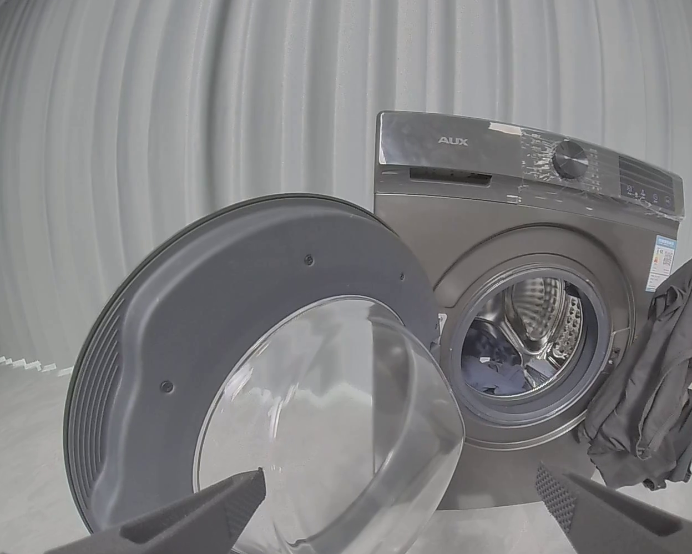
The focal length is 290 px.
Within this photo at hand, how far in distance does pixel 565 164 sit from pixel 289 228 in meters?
0.409

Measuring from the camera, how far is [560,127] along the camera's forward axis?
31.95 inches

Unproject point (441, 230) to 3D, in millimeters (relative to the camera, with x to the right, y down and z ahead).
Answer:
(139, -73, 417)

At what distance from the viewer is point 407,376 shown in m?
0.263

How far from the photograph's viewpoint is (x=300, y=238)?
0.212 metres

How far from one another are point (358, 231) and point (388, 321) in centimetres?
9.3

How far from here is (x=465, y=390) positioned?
0.469 metres

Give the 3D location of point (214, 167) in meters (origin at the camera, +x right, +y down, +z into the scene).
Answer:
(-0.452, -0.381, 0.955)

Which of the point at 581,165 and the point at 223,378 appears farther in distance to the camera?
the point at 581,165

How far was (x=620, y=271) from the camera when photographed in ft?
1.234

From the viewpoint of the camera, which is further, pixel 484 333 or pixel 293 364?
pixel 484 333

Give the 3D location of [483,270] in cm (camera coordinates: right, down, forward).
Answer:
(21.6, -1.6, 42.7)

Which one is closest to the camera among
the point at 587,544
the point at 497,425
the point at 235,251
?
the point at 587,544

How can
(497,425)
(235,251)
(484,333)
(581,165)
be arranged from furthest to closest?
(484,333) > (497,425) > (581,165) > (235,251)

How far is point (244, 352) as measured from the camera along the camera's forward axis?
0.190 metres

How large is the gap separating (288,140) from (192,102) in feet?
1.191

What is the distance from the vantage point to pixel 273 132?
0.920 meters

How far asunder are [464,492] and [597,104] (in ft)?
4.323

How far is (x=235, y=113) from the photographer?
2.975ft

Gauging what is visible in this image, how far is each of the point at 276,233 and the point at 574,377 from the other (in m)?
0.613

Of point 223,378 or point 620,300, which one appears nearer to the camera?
point 223,378

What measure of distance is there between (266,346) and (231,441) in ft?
0.233

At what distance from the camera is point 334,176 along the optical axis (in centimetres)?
94.4
